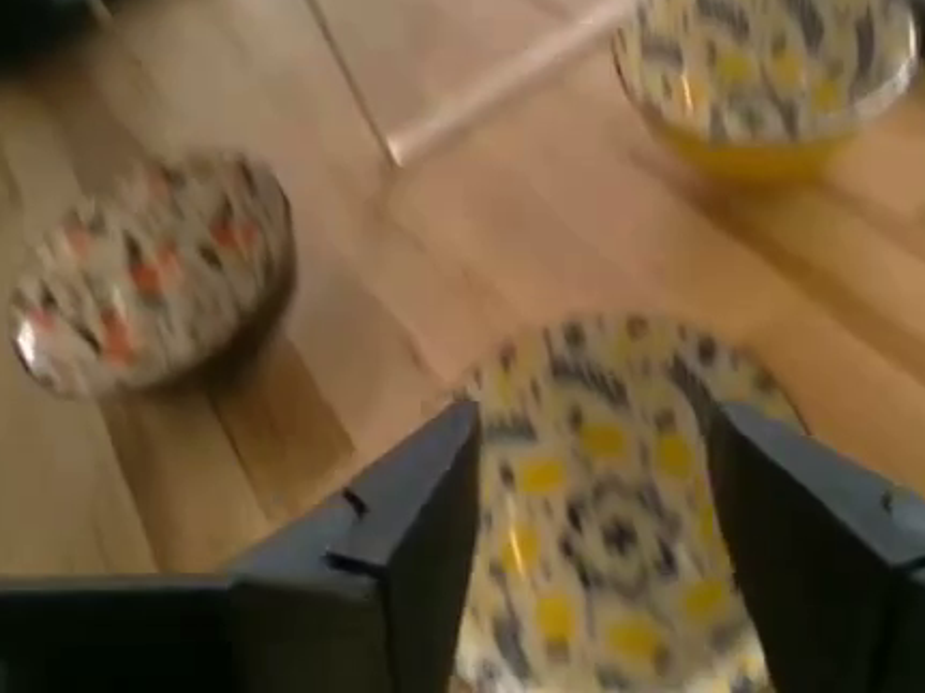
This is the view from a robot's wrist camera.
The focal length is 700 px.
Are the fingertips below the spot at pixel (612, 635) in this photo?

No.

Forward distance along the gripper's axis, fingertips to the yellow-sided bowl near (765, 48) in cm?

25.9 centimeters.

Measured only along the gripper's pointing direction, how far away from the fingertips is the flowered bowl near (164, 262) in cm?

22.0 centimeters.

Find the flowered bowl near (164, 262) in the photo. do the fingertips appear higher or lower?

Lower.

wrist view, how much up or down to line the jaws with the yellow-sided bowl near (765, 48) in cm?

Up by 5.5 centimeters.

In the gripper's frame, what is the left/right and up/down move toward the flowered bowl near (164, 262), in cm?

Left by 18.9 centimeters / down by 4.0 centimeters.

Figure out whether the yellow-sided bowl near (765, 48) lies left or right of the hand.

Right.

